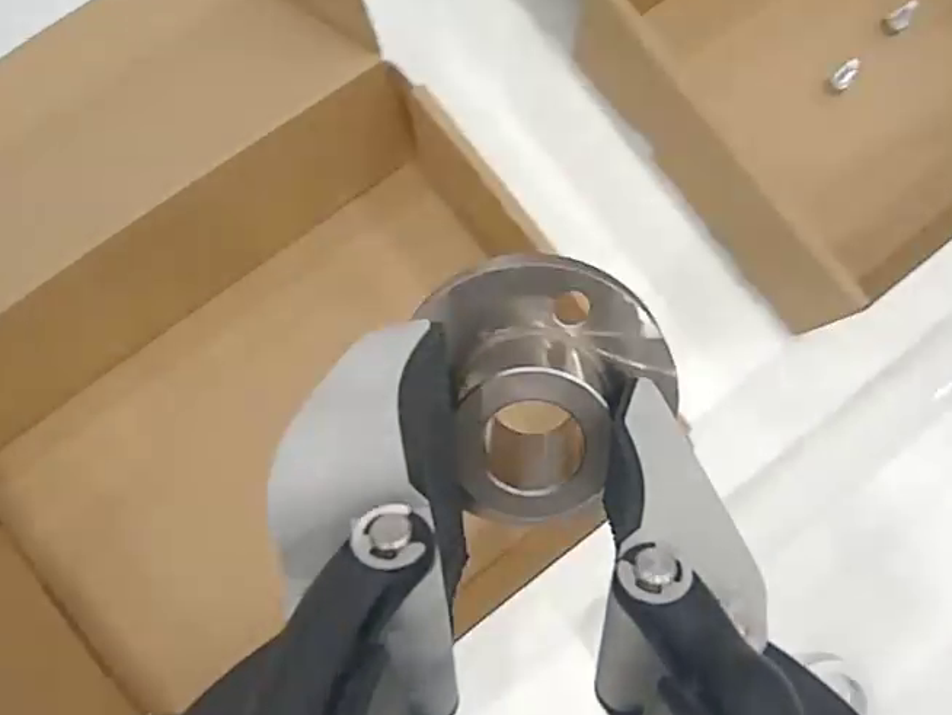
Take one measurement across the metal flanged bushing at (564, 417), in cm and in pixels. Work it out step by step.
Physical size ≈ 5.0 cm
Opposite edges: (525, 256), (586, 505)
Apparent size = √((586 - 525)² + (505 - 256)²) = 256 px
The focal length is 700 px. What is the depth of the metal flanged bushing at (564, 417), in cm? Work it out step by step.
Depth = focal length × physical size / apparent size = 700 × 5.0 / 256 = 13.7 cm
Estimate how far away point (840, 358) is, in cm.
39.3
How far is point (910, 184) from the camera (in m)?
0.405
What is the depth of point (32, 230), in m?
0.333
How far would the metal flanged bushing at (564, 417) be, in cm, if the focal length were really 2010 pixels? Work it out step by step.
Depth = focal length × physical size / apparent size = 2010 × 5.0 / 256 = 39.3 cm
